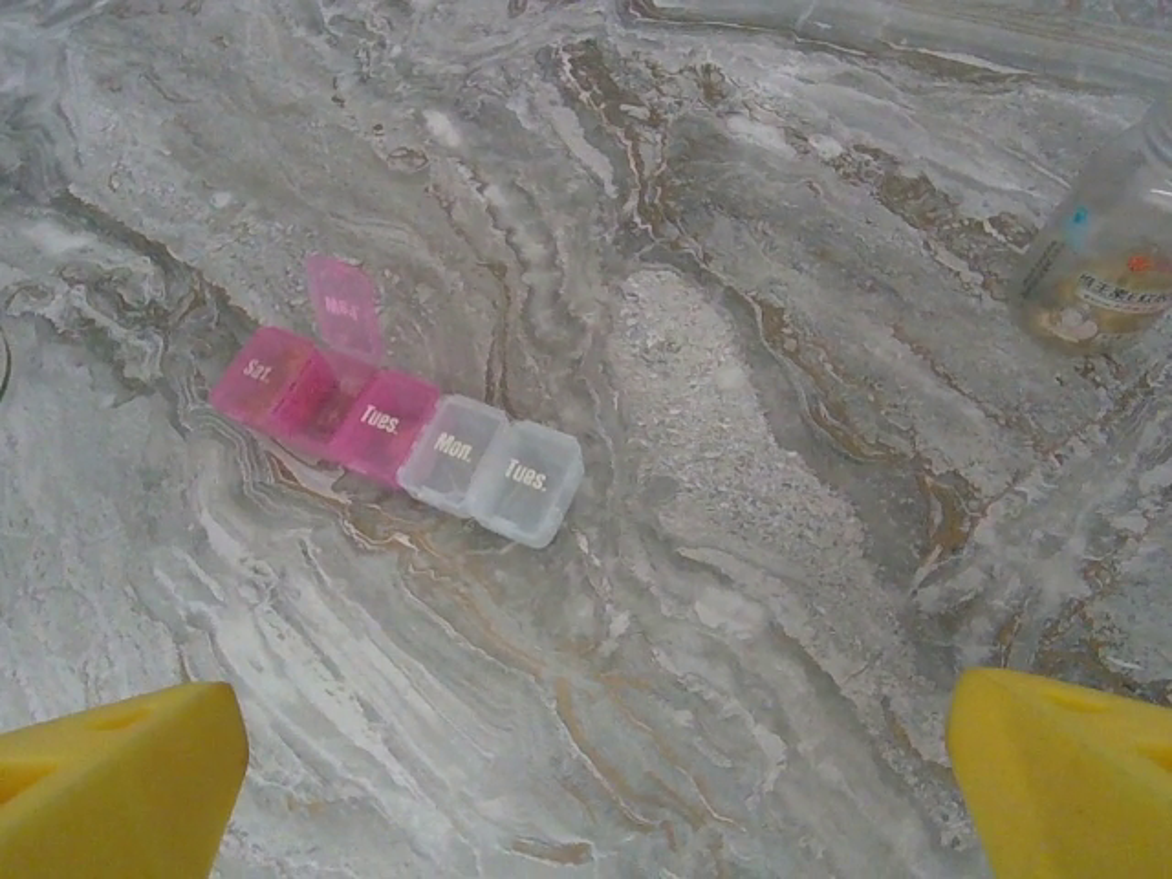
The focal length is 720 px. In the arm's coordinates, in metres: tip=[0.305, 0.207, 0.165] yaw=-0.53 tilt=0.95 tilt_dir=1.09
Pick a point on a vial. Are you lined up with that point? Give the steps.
Vial: at (1092, 284)
Spot straight below the gripper: (632, 783)
Offset right in the picture ≈ 0.168 m
Offset up in the picture ≈ 0.148 m
Picture right, in the arm's axes = (cos(yaw), sin(yaw)) = (cos(-0.53), sin(-0.53)) = (0.863, -0.506)
Picture up, in the arm's axes = (-sin(yaw), cos(yaw)) = (0.506, 0.863)
Move = offset right · picture right + offset up · picture up = 0.168 · (0.863, -0.506) + 0.148 · (0.506, 0.863) = (0.220, 0.043) m
Target = tip + move = (0.305, 0.207) + (0.220, 0.043) = (0.525, 0.250) m
Length of the move = √(0.220² + 0.043²) = 0.224 m
Lined up (within 0.02 m)? 0.224 ≥ 0.02, so no
